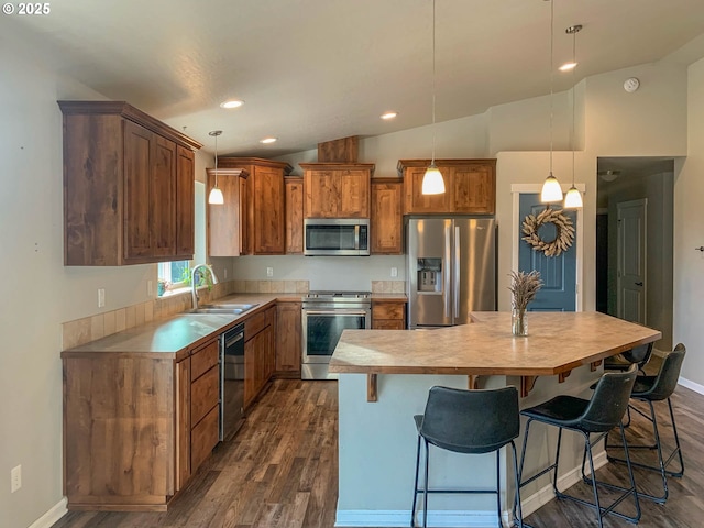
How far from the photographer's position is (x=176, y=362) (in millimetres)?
2436

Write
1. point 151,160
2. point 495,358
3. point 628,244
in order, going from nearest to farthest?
point 495,358 < point 151,160 < point 628,244

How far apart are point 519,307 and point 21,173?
279cm

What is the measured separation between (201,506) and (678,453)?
10.7ft

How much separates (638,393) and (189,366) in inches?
107

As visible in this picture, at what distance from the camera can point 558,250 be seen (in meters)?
4.66

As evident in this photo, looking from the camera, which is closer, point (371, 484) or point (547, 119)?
point (371, 484)

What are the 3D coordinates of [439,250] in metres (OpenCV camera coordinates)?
(0.93, -0.15, 4.63)

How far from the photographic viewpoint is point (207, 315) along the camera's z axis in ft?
12.0

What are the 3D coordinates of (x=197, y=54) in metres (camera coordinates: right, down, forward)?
(-0.85, -1.16, 2.41)

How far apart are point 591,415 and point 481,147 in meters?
3.91

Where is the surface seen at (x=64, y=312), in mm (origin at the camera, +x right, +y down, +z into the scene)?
(-1604, 273, 2434)

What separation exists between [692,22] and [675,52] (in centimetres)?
83

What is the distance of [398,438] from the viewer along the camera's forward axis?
2.32 m

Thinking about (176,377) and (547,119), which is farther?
(547,119)

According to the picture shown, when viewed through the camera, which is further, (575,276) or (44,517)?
(575,276)

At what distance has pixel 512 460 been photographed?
91.4 inches

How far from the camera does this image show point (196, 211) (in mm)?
4586

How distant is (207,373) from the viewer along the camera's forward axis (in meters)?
2.88

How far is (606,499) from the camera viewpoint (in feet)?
8.49

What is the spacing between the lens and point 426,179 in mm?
2566

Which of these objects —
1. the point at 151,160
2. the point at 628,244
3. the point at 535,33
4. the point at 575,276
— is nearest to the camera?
the point at 151,160

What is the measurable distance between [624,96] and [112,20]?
492 cm
